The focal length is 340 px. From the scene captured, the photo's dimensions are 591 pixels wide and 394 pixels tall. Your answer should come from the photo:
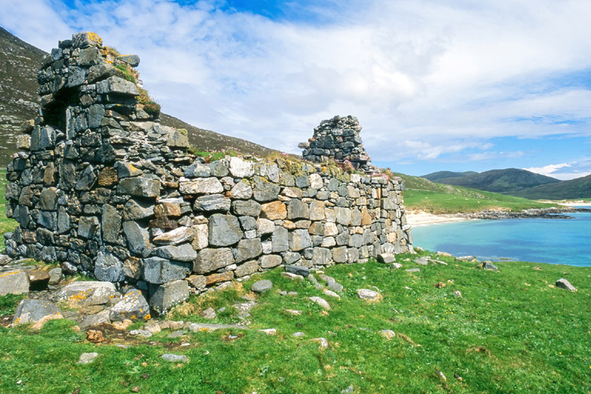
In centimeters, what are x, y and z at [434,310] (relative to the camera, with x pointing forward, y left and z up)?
(1150, -487, -395)

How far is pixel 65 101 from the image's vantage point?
13.1m

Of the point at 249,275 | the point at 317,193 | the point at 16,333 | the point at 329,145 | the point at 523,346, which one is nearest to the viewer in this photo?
the point at 16,333

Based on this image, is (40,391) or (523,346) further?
(523,346)

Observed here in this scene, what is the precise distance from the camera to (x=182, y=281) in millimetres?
10083

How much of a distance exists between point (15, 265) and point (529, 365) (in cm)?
1588

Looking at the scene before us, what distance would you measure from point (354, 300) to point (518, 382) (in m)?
5.37

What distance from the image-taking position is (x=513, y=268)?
19206 mm

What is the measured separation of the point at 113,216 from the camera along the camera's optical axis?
10.8m

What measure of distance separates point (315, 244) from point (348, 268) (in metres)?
2.03

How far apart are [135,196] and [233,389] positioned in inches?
249

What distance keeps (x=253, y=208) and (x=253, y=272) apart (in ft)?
7.27

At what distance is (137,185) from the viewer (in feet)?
33.4

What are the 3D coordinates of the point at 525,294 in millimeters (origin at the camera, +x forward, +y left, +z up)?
(14010, -10105, -4288)

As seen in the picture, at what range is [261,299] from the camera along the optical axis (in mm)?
10759

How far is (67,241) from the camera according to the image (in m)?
12.6

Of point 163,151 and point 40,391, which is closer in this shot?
point 40,391

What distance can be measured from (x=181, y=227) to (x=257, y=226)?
9.19 ft

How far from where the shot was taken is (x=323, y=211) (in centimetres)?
1513

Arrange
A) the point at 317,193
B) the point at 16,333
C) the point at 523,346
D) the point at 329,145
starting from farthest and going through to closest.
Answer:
the point at 329,145
the point at 317,193
the point at 523,346
the point at 16,333

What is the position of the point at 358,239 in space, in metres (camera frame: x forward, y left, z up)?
(16.98, -3.24, -2.13)

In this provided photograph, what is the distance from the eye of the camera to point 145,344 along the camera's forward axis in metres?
7.70
